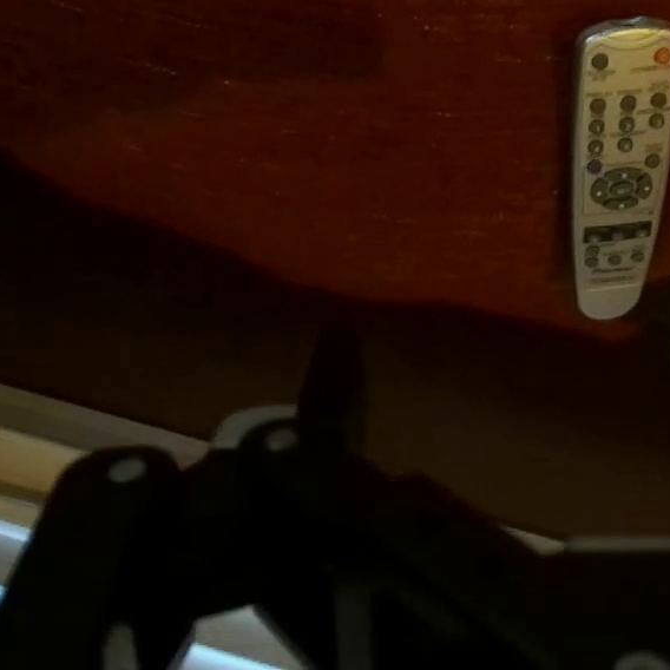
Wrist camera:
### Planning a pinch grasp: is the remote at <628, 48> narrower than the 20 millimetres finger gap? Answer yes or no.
no

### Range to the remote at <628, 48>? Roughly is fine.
38 centimetres

